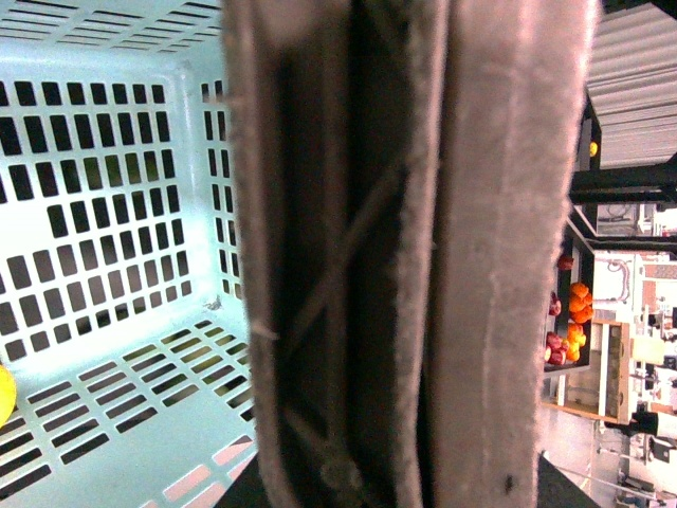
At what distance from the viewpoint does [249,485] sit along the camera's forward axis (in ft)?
0.19

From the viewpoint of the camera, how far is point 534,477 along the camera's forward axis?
57mm

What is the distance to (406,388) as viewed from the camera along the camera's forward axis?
5.3 centimetres

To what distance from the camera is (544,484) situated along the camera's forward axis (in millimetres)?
59

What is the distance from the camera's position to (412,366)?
0.173ft

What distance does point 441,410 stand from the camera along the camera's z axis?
0.177ft
